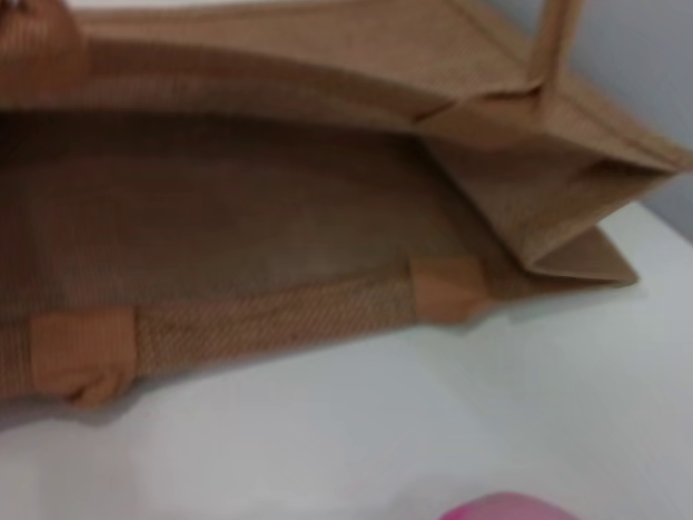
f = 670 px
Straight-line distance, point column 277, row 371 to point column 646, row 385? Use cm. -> About 16.9cm
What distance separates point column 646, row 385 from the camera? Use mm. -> About 310mm
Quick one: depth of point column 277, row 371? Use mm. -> About 282mm
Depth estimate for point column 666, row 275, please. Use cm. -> About 35.8cm
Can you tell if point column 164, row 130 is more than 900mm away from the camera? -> No
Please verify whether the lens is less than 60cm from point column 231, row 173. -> Yes
